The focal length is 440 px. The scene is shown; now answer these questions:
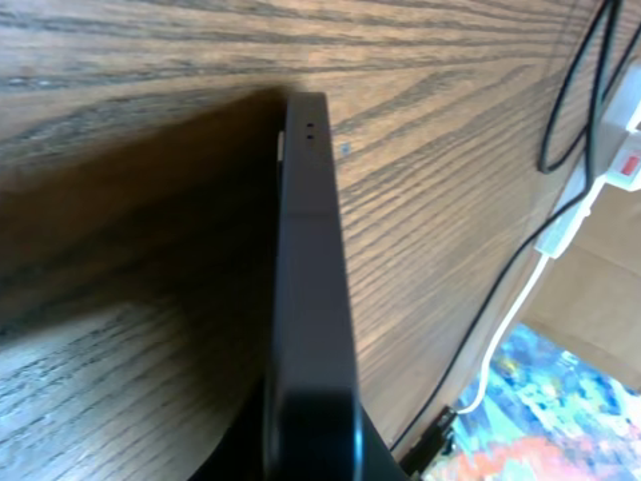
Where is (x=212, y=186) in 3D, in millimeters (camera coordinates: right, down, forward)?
(-22, -11, 87)

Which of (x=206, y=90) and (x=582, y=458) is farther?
(x=582, y=458)

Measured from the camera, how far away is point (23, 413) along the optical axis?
7.8cm

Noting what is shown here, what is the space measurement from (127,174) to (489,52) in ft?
0.447

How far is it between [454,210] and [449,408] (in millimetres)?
526

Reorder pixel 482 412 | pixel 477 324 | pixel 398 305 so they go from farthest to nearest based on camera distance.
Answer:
pixel 482 412, pixel 477 324, pixel 398 305

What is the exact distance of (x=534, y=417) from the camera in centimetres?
101.3

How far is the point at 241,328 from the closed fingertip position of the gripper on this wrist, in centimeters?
3.2

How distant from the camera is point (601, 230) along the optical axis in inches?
31.68

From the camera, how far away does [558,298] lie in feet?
2.930

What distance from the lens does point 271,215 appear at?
106 millimetres

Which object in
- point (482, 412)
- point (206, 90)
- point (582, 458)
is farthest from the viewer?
point (482, 412)

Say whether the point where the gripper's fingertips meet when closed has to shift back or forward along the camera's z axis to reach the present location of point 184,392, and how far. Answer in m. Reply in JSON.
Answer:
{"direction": "forward", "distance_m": 0.019}

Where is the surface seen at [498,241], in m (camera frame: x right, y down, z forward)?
(0.134, 0.000, 0.329)

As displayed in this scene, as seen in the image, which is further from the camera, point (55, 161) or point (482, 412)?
point (482, 412)

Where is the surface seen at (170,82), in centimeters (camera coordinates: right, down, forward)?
(-2.4, -2.5, 6.9)

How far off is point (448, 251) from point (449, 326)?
133mm

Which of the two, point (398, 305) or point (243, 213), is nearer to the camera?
point (243, 213)

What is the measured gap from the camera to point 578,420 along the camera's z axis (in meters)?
0.946

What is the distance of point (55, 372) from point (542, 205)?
0.417 meters

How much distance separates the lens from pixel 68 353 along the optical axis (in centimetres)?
7.9

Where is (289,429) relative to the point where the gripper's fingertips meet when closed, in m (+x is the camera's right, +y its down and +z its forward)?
(0.000, -0.015, -0.052)

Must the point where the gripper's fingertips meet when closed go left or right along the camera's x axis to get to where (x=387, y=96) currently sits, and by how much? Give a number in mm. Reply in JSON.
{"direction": "right", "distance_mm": 22}

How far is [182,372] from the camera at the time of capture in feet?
0.358

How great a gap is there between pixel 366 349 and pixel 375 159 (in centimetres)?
11.4

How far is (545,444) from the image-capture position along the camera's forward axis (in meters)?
1.014

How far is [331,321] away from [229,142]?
4.9cm
